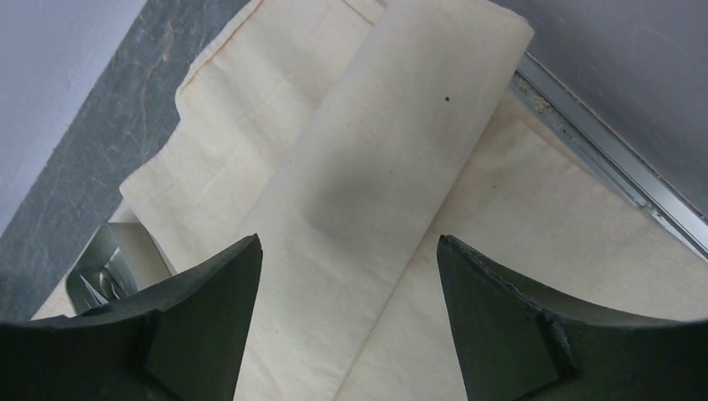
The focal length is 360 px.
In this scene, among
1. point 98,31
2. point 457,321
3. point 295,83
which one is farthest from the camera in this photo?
point 98,31

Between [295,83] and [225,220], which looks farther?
[225,220]

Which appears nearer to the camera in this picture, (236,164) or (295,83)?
(295,83)

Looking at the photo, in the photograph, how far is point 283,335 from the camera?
19.3cm

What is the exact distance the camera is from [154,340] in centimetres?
6.9

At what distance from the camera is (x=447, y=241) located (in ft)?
0.45

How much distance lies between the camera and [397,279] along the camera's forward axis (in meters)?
0.18

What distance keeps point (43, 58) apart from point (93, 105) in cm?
5.5

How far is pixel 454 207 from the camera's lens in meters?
0.19

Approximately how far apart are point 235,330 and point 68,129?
1.302ft

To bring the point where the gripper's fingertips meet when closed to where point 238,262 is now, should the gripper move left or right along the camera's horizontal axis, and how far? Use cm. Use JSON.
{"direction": "left", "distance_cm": 3.5}

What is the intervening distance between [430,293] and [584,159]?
3.98 inches

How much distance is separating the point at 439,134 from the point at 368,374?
141 millimetres

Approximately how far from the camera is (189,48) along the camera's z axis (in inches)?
11.75

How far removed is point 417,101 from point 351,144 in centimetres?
3.6

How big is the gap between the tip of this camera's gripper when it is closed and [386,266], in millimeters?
41

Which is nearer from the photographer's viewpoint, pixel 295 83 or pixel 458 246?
pixel 458 246

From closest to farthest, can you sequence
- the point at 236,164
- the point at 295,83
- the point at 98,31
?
the point at 295,83 < the point at 236,164 < the point at 98,31

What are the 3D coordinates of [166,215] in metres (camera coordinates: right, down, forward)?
(-0.148, 0.011, 0.288)

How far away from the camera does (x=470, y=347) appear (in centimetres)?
10.8

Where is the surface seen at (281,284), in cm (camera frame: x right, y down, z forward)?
(-3.7, 4.4, 19.1)

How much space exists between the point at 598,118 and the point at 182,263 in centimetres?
28.3

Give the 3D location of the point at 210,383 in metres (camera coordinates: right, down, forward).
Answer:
(-0.038, 0.048, 0.096)

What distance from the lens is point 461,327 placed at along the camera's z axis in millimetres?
118

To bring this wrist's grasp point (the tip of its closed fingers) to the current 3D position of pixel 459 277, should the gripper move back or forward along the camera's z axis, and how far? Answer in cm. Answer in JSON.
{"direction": "back", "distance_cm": 3.1}

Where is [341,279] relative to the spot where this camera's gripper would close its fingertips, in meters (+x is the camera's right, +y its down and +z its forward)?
(-0.004, 0.023, 0.037)

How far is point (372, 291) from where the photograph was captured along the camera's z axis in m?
0.18
